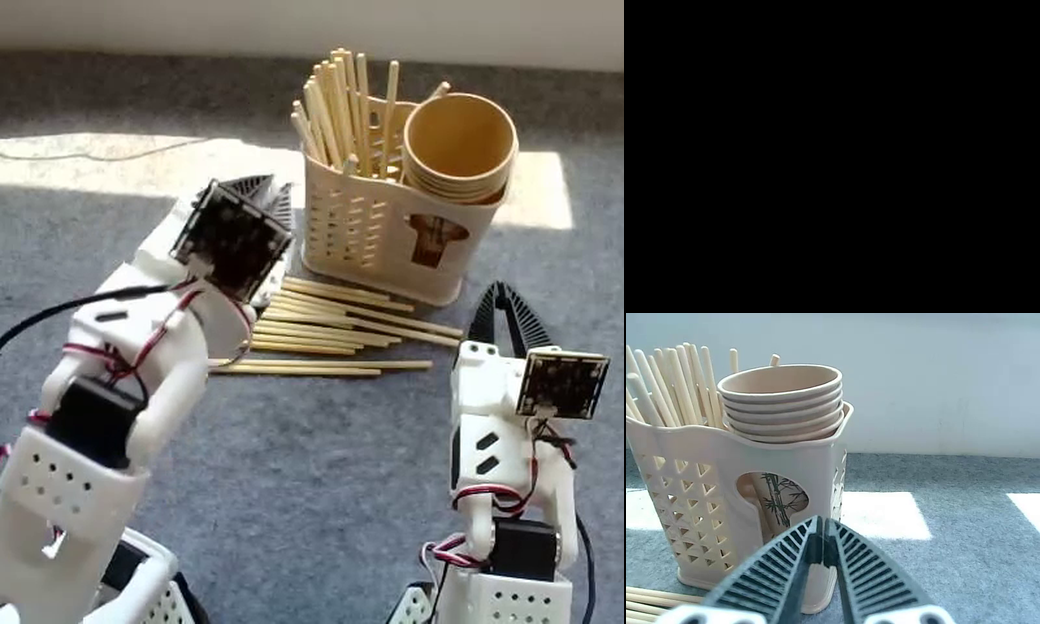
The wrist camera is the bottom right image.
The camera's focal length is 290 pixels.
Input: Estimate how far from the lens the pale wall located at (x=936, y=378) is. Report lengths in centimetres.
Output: The pale wall located at (x=936, y=378) has a depth from the camera of 43.8 cm.
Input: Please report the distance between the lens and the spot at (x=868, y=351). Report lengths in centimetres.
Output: The spot at (x=868, y=351) appears at a camera distance of 41.2 cm.
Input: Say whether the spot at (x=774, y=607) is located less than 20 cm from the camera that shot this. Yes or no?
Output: yes
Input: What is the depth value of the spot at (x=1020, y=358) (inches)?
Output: The range from the camera to the spot at (x=1020, y=358) is 16.8 in.
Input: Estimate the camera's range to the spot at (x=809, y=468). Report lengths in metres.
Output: The depth of the spot at (x=809, y=468) is 0.168 m.
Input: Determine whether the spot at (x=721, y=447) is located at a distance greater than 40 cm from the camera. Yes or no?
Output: no
